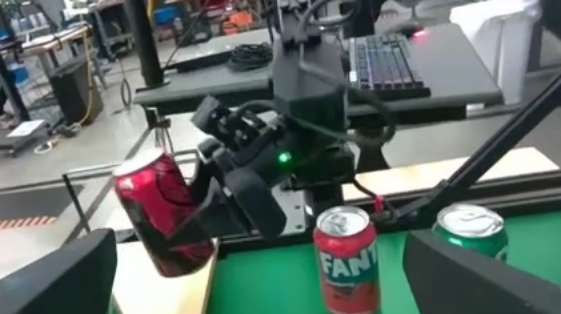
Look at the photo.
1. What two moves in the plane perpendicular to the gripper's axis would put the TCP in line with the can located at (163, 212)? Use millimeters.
left: 67 mm; down: 118 mm
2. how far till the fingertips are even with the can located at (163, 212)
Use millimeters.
272 mm
